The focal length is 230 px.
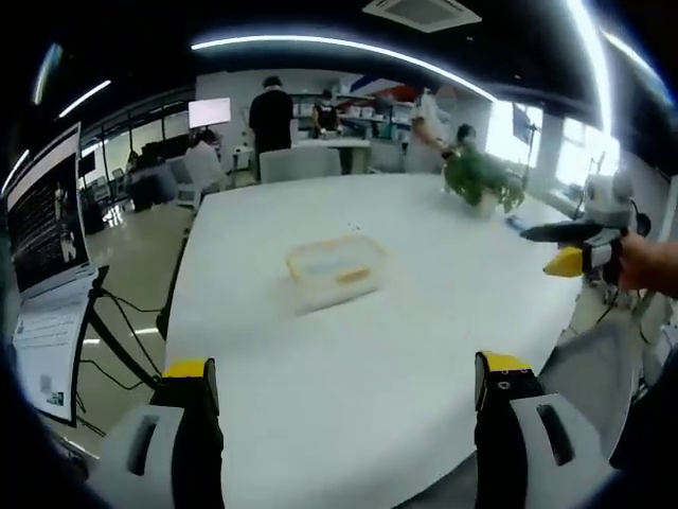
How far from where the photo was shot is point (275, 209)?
0.760 metres

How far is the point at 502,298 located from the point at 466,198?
54.6 centimetres

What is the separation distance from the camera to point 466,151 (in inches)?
29.93

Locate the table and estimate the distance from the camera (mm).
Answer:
[350,361], 305 mm

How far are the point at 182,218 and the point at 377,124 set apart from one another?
4.721m

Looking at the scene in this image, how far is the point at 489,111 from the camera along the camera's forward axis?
3.987 metres

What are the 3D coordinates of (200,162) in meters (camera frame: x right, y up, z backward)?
(-1.397, 0.878, -1.701)

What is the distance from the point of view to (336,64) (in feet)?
11.957

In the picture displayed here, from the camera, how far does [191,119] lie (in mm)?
1791

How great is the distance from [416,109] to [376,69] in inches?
159.49

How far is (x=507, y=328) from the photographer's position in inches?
13.60

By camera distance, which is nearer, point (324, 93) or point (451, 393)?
point (451, 393)

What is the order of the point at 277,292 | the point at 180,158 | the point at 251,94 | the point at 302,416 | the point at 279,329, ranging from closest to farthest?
the point at 302,416, the point at 279,329, the point at 277,292, the point at 180,158, the point at 251,94

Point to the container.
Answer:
[332,270]

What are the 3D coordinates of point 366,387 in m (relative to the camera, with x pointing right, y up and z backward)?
(0.028, -0.183, -0.269)

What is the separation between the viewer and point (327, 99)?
413.7cm

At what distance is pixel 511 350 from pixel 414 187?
0.963m

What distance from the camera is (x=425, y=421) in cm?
22.0

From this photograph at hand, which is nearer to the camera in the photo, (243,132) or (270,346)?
(270,346)
